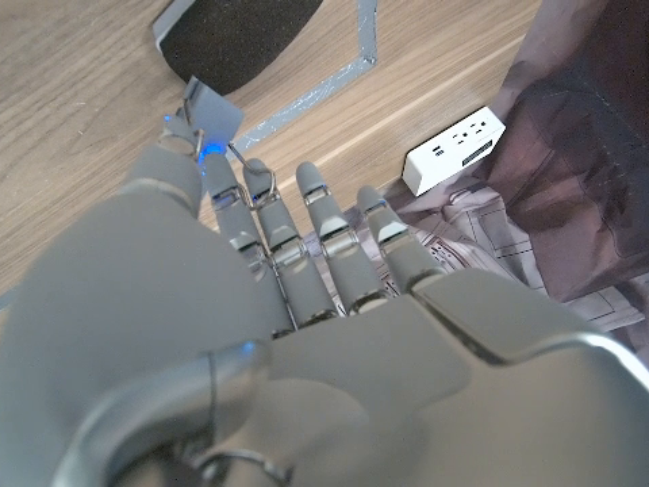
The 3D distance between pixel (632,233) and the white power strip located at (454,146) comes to 28 centimeters.
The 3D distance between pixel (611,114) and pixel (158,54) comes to 64 centimeters.
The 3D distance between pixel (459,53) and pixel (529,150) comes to 27 centimeters.
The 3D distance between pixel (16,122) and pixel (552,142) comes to 67 centimeters.
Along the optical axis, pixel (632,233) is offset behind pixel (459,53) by 13 centimeters.
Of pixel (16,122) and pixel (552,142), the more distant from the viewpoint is pixel (552,142).
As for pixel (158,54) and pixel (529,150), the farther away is pixel (529,150).
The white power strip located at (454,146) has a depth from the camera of 48 centimeters.
